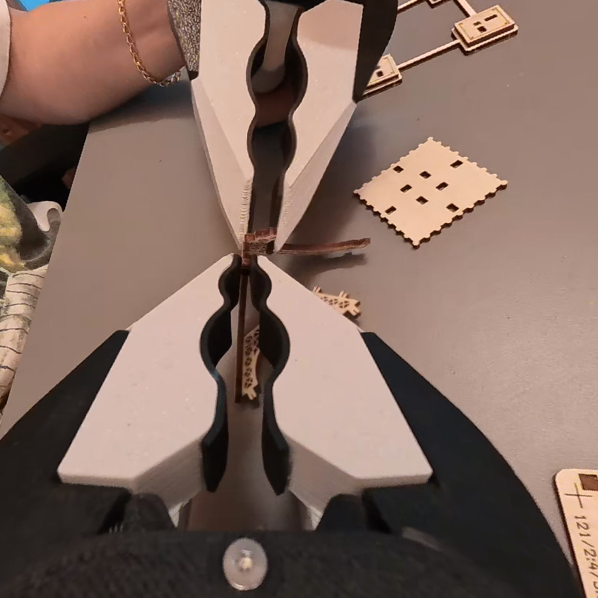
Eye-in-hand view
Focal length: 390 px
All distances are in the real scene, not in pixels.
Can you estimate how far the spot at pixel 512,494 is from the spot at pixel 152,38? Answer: Close to 33.1 cm.
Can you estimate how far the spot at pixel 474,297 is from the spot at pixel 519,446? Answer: Close to 5.4 cm.
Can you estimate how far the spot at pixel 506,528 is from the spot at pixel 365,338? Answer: Close to 4.4 cm.
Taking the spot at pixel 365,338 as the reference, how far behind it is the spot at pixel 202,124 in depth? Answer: 4.4 cm farther.
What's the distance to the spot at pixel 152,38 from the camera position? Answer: The camera is 26.9 cm from the spot at pixel 152,38.
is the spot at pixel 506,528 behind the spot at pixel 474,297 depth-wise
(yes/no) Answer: No
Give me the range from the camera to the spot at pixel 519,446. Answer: 13.5 cm, roughly.
